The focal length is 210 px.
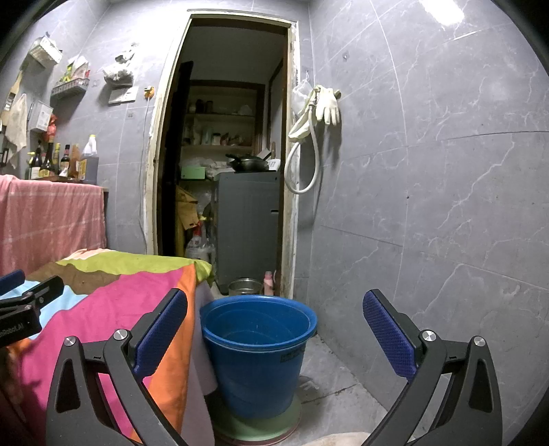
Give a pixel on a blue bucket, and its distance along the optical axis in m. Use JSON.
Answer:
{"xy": [257, 347], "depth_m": 0.316}

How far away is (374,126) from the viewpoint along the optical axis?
607 mm

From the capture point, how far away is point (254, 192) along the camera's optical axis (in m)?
1.376

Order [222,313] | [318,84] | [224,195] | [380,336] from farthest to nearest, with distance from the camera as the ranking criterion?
[224,195] → [318,84] → [222,313] → [380,336]

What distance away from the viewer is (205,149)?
6.759ft

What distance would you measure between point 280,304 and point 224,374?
248 millimetres

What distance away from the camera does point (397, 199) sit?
1.780 ft

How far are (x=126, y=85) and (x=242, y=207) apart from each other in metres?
1.059

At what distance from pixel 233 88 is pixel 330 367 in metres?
2.674

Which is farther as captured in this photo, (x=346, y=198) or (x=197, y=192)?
(x=197, y=192)

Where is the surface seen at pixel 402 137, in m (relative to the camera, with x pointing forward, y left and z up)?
(0.495, -0.385, 0.271)

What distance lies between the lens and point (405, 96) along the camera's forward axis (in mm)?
444

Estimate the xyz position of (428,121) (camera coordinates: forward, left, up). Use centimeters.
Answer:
(39.3, -41.4, 28.6)

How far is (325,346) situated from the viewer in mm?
893

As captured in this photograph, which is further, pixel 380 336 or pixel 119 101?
pixel 119 101

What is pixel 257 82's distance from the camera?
205.2cm

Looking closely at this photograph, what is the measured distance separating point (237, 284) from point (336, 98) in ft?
3.960

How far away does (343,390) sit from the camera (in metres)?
0.592

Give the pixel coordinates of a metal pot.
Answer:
(245,286)

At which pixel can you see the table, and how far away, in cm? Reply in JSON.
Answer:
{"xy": [113, 292], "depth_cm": 29.9}
